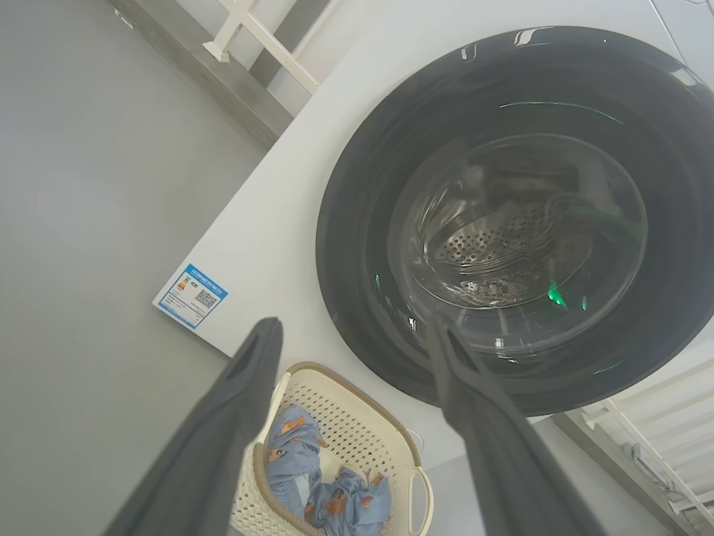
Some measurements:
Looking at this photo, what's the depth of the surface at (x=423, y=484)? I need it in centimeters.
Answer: 56.4 cm
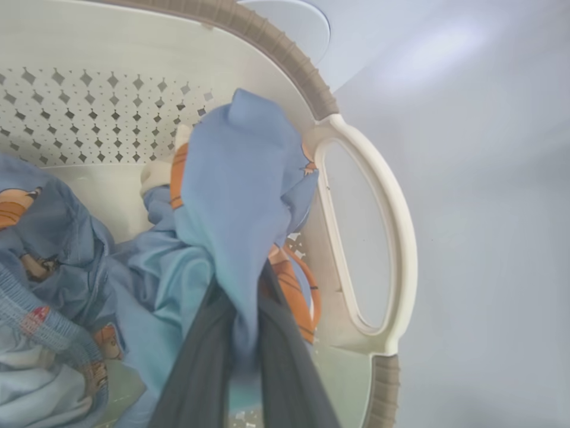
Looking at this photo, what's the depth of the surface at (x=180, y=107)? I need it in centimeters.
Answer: 17.9 cm
